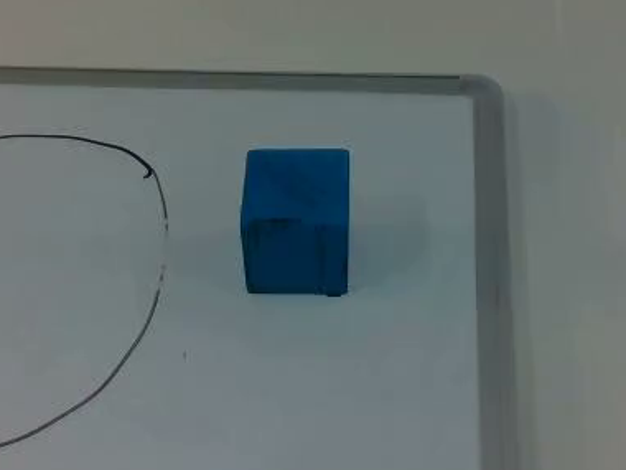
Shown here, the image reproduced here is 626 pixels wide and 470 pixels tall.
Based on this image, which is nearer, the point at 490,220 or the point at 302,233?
the point at 302,233

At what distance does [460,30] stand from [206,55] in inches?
6.22

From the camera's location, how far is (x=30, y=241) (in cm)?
51.7

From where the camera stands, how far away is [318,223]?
44.7 cm

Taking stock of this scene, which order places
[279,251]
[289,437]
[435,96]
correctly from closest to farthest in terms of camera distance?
1. [289,437]
2. [279,251]
3. [435,96]

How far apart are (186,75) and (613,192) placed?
0.840ft

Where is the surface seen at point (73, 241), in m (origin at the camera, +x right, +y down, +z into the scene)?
(-0.123, 0.003, 0.515)

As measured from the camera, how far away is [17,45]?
0.64 m

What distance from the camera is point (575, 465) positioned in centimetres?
41.7

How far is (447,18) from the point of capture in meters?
0.64

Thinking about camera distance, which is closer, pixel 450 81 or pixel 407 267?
pixel 407 267

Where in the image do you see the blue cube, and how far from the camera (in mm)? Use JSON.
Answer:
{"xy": [295, 223], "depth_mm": 448}

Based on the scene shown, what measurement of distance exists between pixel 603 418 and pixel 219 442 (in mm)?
166

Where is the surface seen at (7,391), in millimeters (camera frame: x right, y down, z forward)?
(-138, 71, 453)

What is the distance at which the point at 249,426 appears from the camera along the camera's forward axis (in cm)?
43.4

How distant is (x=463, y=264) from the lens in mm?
495

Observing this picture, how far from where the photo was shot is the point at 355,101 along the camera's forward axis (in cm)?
58.4

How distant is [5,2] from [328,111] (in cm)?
24.2
